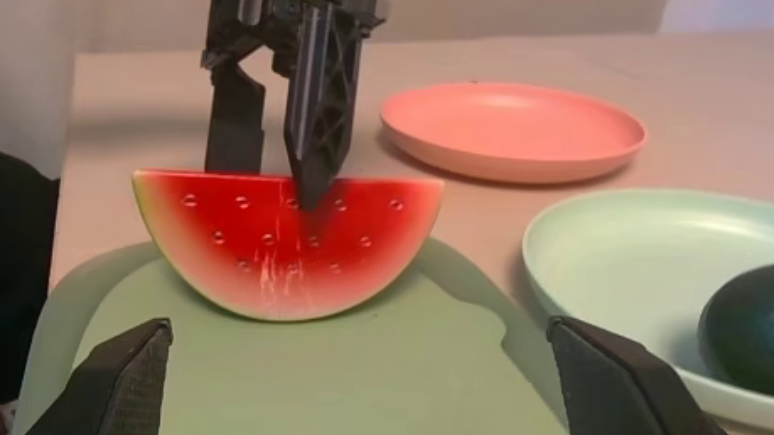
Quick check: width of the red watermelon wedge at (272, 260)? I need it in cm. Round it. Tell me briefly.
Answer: It's about 6 centimetres across.
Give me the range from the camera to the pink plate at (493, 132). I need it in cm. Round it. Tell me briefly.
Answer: It's about 47 centimetres away.
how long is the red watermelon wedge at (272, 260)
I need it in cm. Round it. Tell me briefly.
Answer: I make the red watermelon wedge at (272, 260) about 11 centimetres.
